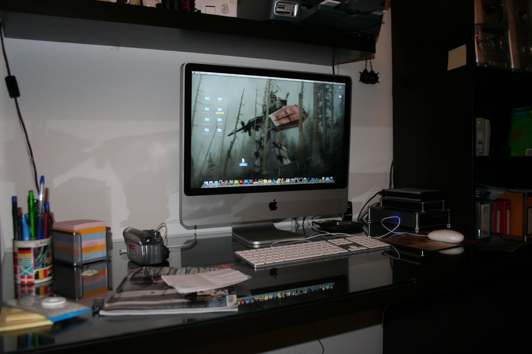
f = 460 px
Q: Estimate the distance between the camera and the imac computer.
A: Depth: 139 cm.
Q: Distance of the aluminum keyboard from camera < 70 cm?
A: no
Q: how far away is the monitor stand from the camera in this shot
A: I'd say 146 cm.
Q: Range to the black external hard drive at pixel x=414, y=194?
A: The depth is 158 cm.
